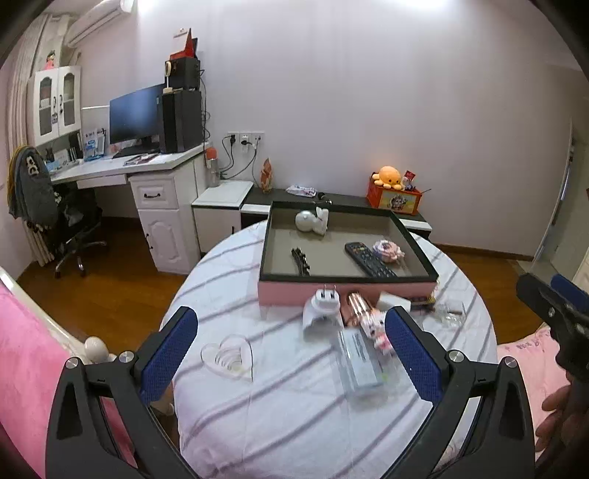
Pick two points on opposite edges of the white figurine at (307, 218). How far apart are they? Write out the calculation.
Physical size ≈ 6.6 cm
Endpoints: (296, 216), (327, 222)
Size in the image = sqrt((327 - 296)^2 + (222 - 216)^2) = 32 px
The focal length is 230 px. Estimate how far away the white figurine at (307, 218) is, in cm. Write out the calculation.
Distance = focal length * physical size / size in the image = 230 * 6.6 / 32 = 47.4 cm
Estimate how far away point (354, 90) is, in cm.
114.9
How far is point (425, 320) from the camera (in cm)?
29.7
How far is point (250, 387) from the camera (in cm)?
21.4
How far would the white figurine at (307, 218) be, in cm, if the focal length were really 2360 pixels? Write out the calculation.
Distance = focal length * physical size / size in the image = 2360 * 6.6 / 32 = 486.8 cm
